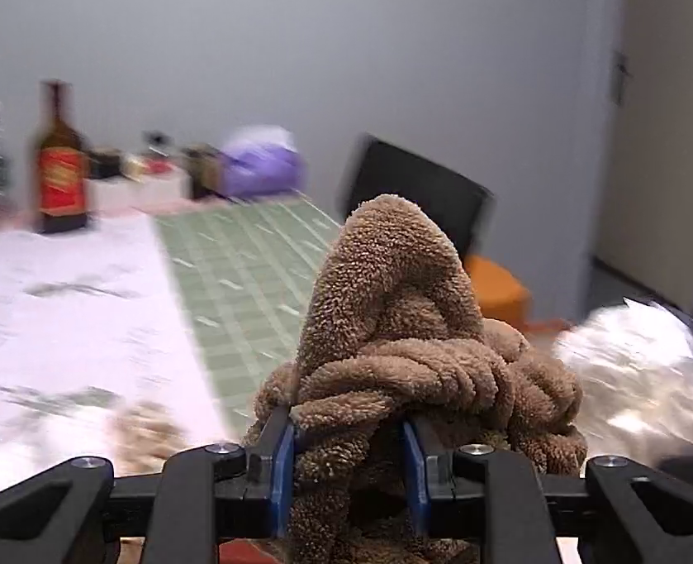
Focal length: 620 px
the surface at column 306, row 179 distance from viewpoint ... 1281 mm
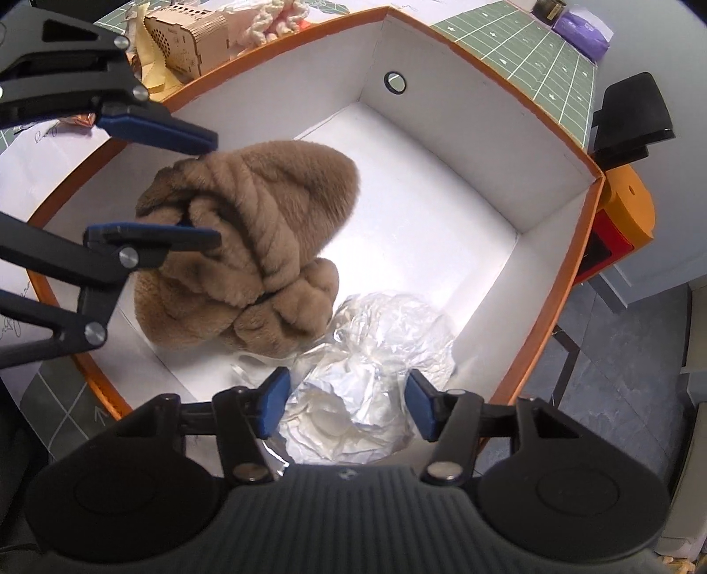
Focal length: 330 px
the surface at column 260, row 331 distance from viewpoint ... 164 mm
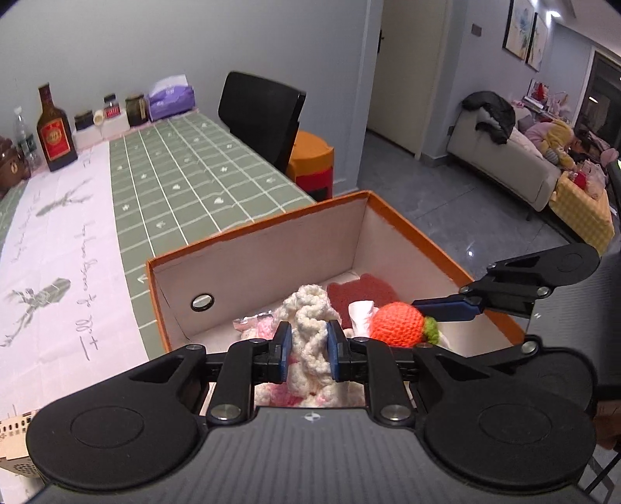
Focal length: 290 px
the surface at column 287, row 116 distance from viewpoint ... 529 mm
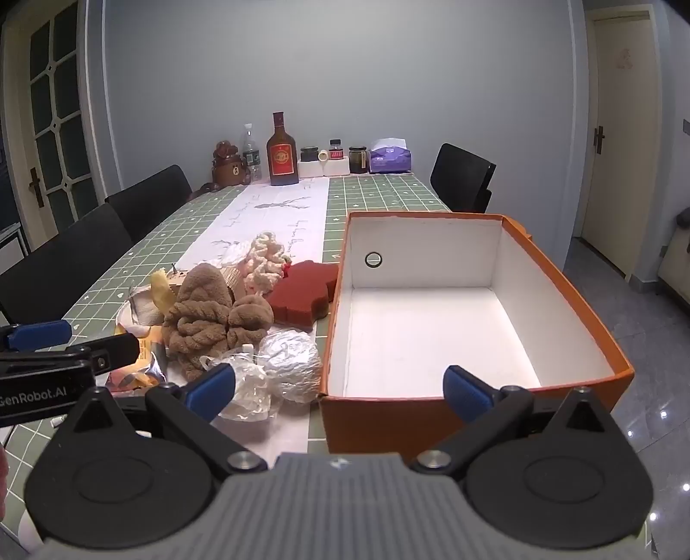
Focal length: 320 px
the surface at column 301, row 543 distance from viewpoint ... 37 mm
